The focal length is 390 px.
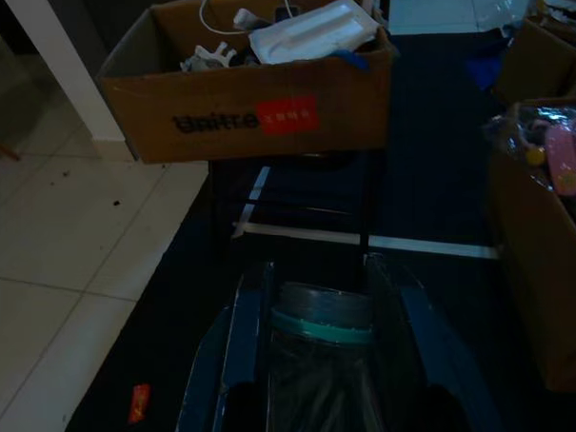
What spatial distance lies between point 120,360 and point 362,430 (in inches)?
40.17

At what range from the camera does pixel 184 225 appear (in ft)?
4.070

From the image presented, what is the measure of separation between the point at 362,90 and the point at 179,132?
33.1 cm

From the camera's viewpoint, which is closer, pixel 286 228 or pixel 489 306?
pixel 489 306

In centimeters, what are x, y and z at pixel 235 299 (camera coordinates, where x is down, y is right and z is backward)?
(1.9, -1.2, -8.6)

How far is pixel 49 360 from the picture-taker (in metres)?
1.000

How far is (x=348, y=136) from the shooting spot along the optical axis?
68.5cm

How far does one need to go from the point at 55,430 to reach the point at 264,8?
1.039m

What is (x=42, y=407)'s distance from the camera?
3.012 ft

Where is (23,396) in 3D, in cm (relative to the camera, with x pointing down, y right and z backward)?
(43.7, -64.1, -94.6)

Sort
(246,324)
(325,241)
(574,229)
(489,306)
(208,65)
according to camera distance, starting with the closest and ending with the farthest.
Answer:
(246,324)
(574,229)
(208,65)
(489,306)
(325,241)

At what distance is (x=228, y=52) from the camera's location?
2.462 ft

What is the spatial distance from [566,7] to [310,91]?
92.5 centimetres

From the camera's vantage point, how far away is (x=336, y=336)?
0.093m

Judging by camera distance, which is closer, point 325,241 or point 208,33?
point 208,33

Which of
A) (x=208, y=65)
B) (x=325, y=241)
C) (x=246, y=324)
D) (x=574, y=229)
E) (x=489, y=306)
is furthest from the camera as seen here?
(x=325, y=241)

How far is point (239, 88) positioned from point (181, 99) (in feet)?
0.337

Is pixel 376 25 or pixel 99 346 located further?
pixel 99 346

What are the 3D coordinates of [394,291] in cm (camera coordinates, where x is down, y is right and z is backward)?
(1.6, 2.2, -8.2)

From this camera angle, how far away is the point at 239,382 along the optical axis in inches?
2.45

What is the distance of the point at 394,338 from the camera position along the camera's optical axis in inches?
3.09

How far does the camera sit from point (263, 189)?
1292mm

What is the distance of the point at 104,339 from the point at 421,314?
110.8 centimetres
